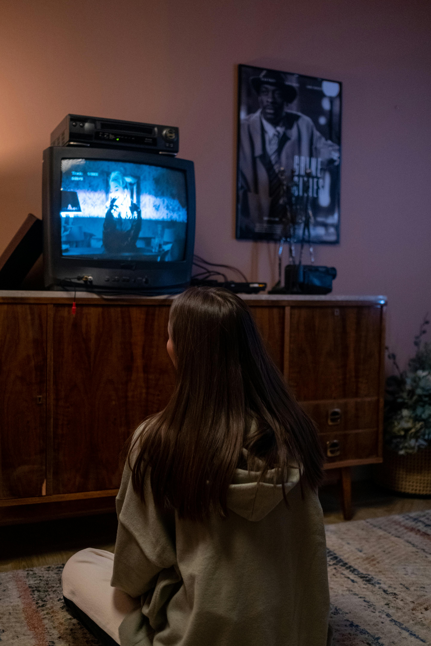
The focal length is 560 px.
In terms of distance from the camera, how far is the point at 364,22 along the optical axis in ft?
9.33

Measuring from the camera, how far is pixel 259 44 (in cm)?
262

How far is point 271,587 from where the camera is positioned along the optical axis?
1028 millimetres

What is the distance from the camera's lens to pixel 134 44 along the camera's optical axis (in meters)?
2.39

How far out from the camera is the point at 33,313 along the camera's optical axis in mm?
1816

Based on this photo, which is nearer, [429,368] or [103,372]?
[103,372]

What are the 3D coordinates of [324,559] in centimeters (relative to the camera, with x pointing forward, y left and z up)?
(111, -22, -47)

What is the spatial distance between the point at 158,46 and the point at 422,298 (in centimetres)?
186

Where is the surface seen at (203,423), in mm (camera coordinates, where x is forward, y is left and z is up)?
(1011, 22, -181)

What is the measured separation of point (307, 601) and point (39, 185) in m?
1.85

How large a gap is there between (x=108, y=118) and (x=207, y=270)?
78cm

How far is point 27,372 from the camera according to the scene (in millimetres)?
1819

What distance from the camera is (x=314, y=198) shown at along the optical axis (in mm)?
2773

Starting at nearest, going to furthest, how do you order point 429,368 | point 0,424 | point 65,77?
point 0,424
point 65,77
point 429,368

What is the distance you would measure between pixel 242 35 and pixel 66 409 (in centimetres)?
187

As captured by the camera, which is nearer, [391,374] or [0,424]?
[0,424]

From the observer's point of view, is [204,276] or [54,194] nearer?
[54,194]

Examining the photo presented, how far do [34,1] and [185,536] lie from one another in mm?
2164

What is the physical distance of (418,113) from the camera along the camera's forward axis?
3.02 m

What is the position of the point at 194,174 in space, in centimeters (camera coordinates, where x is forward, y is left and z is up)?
(231, 9, 61)

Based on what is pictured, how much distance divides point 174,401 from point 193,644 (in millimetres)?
431

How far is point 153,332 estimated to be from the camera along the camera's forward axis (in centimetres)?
198

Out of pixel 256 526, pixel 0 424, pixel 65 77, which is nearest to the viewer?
pixel 256 526
